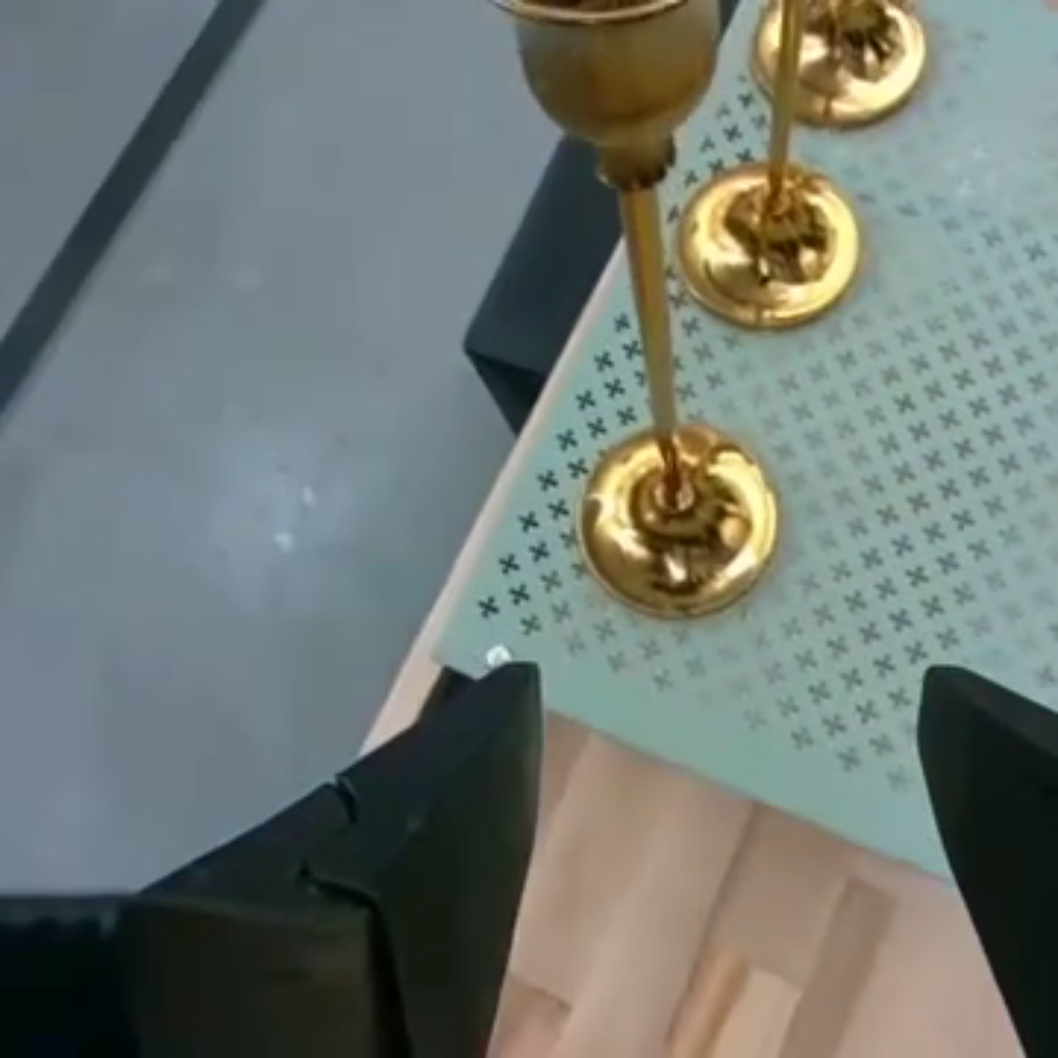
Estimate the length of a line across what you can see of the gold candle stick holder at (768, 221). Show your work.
True size ≈ 5.2 cm
Edge pixels: (682, 222), (821, 176)
Size in the image = √((821 - 682)² + (222 - 176)²) = 146 px
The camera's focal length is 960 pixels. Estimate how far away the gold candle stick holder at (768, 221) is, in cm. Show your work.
Depth = focal length · true size / size in the image = 960 · 5.2 / 146 = 34.2 cm
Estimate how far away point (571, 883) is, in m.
0.429
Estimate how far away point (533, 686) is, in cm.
10.1
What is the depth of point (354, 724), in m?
1.283
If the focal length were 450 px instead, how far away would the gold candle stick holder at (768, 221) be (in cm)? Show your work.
Depth = focal length · true size / size in the image = 450 · 5.2 / 146 = 16.0 cm
